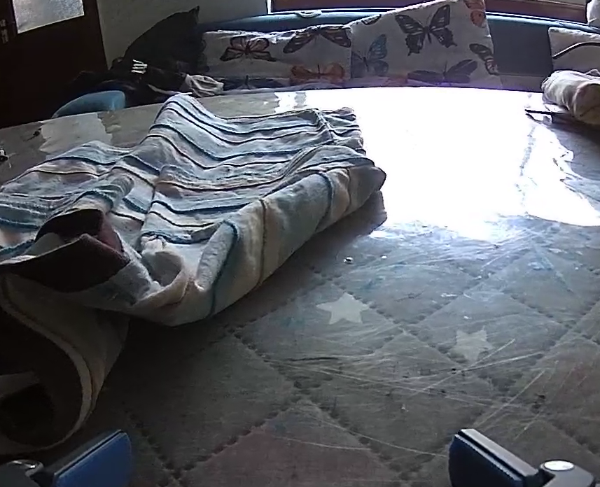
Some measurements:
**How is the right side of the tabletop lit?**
By very bright, overexposed glare

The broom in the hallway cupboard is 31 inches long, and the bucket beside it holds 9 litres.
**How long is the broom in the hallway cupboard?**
31 inches

**Camera distance of the towel at column 177, row 217 (cm)? Just the number.**
32

**As seen in the photo, which lies farther from the camera: point column 306, row 29 or point column 334, row 213?**
point column 306, row 29

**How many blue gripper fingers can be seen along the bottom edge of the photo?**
There are two blue gripper fingers.

**Which is closer to where the photo was taken from, point column 163, row 386 or point column 161, row 53?**
point column 163, row 386

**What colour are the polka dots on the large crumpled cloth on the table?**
The large cloth doesn't have polka dots; it has stripes.

